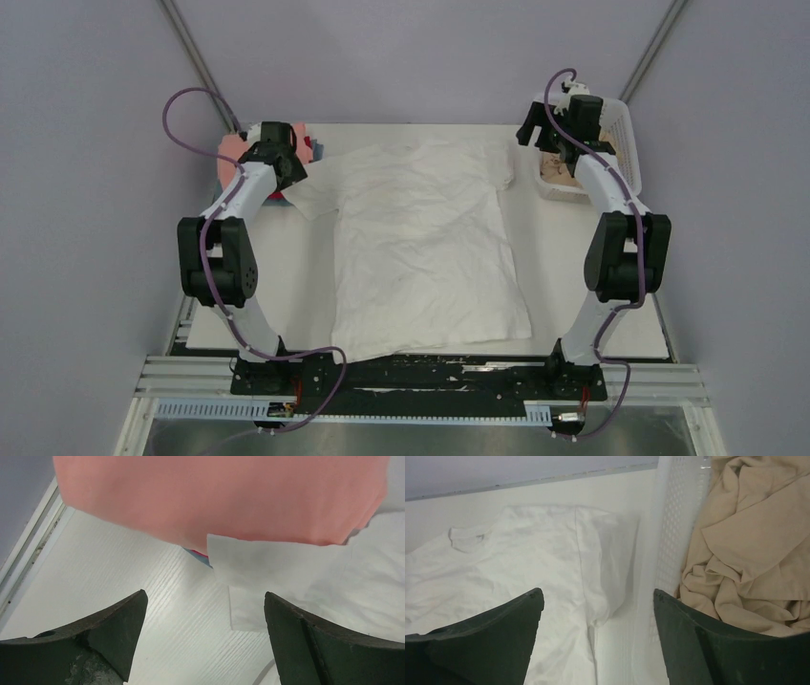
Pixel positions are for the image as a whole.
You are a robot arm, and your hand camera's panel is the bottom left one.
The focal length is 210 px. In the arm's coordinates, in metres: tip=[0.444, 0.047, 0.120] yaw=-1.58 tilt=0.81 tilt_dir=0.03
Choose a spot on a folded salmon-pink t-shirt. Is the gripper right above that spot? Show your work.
Folded salmon-pink t-shirt: pixel (219, 494)
Where the gripper would land: (207, 579)
Error right in the picture ≈ 0.010 m
Error up in the picture ≈ 0.076 m
Picture right, in the arm's axes = (cos(yaw), sin(yaw)) = (cos(-1.58), sin(-1.58)) = (-0.009, -1.000)
Picture up, in the arm's axes = (-sin(yaw), cos(yaw)) = (1.000, -0.009)
Move = error right × picture right + error up × picture up = 0.010 × (-0.009, -1.000) + 0.076 × (1.000, -0.009) = (0.076, -0.011) m
Target = tip + move = (0.444, 0.047) + (0.076, -0.011) = (0.520, 0.036) m
Length of the move = √(0.076² + (-0.011)²) = 0.077 m
Lined up (within 0.02 m)? 0.077 ≥ 0.02, so no
